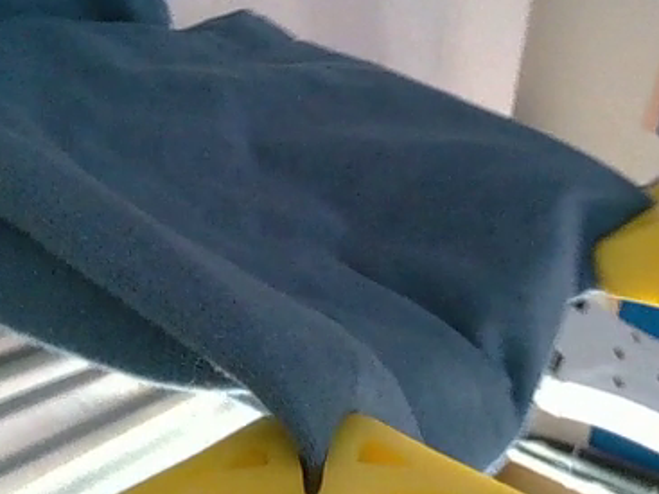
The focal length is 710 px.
the point at x=597, y=383-to-point at x=597, y=123 depth gap (centimeters): 30
the point at x=257, y=448 depth (from camera) (centimeters): 8
the point at x=480, y=90 distance from viewpoint (centimeters): 61
depth order the point at x=180, y=94 vs the point at x=270, y=363 - farther: point at x=180, y=94
the point at x=413, y=20 distance from lens (centimeters): 49
